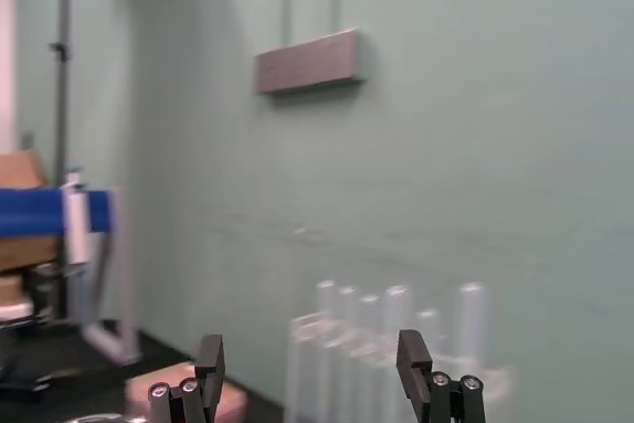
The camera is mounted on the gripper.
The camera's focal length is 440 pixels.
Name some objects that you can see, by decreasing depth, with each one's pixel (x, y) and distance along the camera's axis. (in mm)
clear test tube: [429, 321], 279 mm
clear test tube: [473, 296], 268 mm

